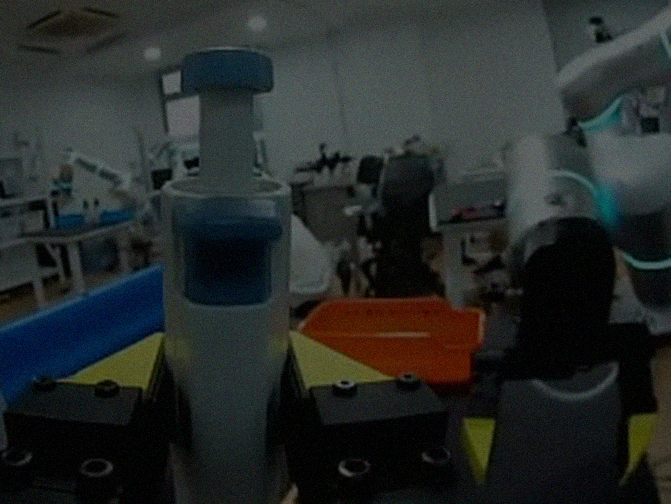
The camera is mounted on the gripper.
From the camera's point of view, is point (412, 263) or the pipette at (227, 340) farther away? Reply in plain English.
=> Point (412, 263), I'd say.
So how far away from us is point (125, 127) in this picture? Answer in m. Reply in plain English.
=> 5.72 m, roughly.
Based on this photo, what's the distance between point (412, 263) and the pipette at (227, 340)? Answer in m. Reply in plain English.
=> About 1.74 m apart.
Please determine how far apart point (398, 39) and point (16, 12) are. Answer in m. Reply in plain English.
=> Around 3.99 m, point to point.
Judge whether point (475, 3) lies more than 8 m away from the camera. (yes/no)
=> No.
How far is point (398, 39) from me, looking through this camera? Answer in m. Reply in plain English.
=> About 5.04 m.
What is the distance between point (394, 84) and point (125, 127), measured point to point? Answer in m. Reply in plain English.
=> Straight line: 3.51 m.
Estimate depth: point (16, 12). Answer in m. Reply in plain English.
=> Point (16, 12) sits about 2.92 m away.
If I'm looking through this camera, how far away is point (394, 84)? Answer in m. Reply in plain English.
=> About 5.18 m.
